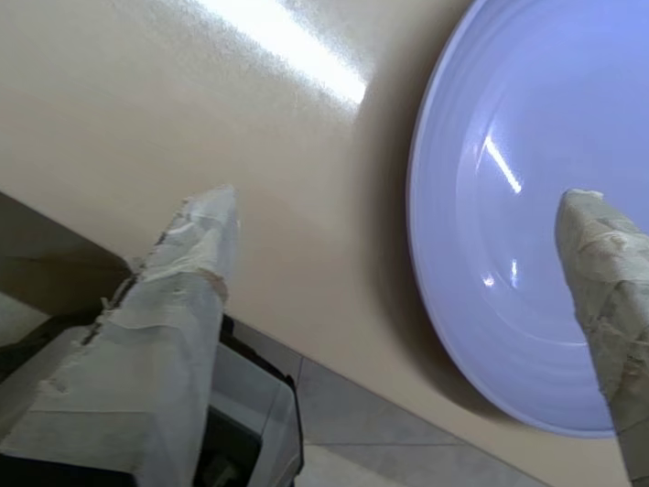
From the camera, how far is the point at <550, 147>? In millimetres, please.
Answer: 225 millimetres
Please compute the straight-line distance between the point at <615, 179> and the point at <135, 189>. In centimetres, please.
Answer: 18.4 centimetres
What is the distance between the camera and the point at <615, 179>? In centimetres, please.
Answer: 23.8 centimetres
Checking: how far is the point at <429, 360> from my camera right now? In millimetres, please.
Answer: 228 millimetres
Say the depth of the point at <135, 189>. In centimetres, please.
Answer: 18.5 centimetres
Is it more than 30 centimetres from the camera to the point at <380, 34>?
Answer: no
